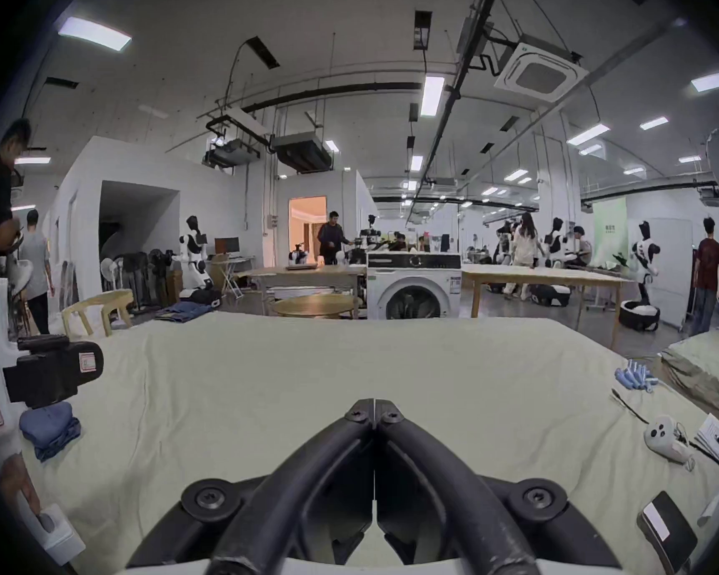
**Which one is closer up, the spot at (413, 268) or the spot at (455, 133)?**
the spot at (413, 268)

**How far is the spot at (426, 111) from where the picture was taken?**
roughly 3.39 m

**I'd like the distance from the camera to the spot at (292, 230).**
roughly 6.74 m

**From the camera, how far is the spot at (428, 190)?**
roughly 7.71 m

**In terms of distance from the camera, by what margin does the spot at (373, 299) exceed the spot at (519, 410)?**
roughly 1.11 m

**How far is the spot at (426, 111) from the spot at (373, 299)?**
roughly 3.93 m

